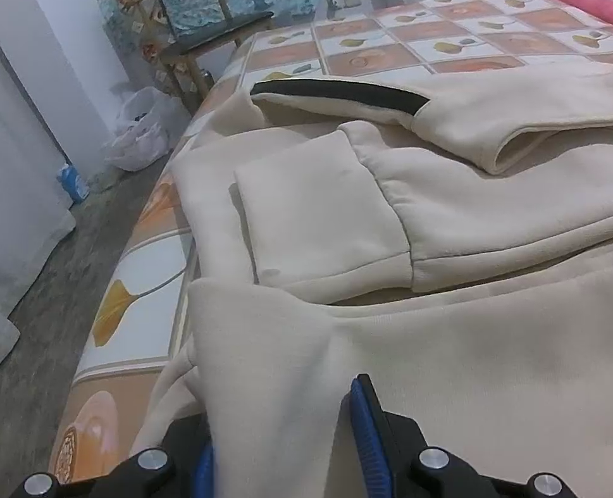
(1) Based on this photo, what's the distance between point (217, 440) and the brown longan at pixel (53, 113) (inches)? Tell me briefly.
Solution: The camera can't see the brown longan from here.
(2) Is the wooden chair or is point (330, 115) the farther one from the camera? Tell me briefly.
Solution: I'd go with the wooden chair.
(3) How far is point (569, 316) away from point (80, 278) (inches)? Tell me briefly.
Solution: ~51.5 inches
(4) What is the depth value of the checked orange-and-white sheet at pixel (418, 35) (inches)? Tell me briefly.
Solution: It's about 17.3 inches away.
